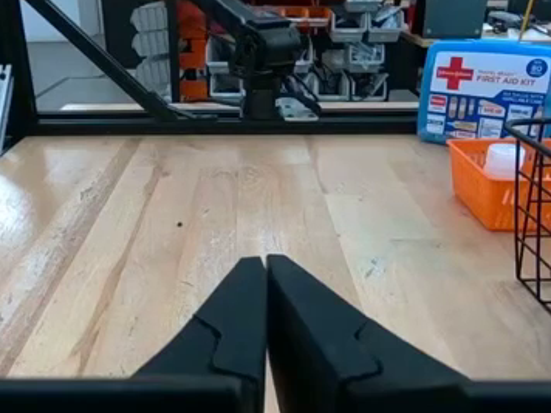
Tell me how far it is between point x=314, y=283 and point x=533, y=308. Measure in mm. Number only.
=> 355
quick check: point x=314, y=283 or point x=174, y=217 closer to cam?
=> point x=314, y=283
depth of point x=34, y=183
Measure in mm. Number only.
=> 566
